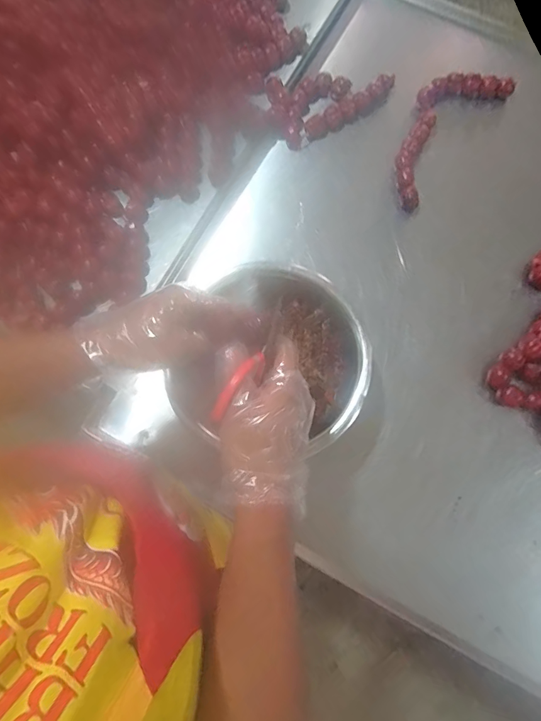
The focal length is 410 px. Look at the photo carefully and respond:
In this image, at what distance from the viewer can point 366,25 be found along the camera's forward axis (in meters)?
0.827

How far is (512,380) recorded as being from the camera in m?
0.660

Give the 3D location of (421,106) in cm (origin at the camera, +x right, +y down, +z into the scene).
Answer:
(28.8, -48.6, 78.0)

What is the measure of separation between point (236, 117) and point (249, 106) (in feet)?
0.105

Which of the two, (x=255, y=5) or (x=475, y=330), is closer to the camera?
(x=475, y=330)

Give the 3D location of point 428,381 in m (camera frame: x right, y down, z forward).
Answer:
(0.267, 0.036, 0.690)

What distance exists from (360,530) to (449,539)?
138 millimetres

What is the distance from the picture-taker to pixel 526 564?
621 millimetres

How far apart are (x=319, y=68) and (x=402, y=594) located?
93.7cm

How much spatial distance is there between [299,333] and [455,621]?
1.609ft

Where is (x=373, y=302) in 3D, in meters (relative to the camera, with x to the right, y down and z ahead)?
(0.184, -0.104, 0.729)

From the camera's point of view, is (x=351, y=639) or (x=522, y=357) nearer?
(x=522, y=357)

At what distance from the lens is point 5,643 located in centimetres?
20.7

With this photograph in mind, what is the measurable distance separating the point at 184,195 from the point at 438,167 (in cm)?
47.5

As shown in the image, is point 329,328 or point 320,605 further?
point 320,605

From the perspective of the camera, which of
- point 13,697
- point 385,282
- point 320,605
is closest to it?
point 13,697

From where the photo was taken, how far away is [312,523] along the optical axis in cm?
61.8

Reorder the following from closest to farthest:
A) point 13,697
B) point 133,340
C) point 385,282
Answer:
1. point 13,697
2. point 133,340
3. point 385,282

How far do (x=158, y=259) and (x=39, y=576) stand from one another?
1.862 feet

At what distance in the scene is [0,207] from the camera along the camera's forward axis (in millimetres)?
679

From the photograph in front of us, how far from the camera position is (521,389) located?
25.80 inches

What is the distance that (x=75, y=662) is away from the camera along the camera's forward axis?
219 millimetres

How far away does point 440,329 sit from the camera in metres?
0.718
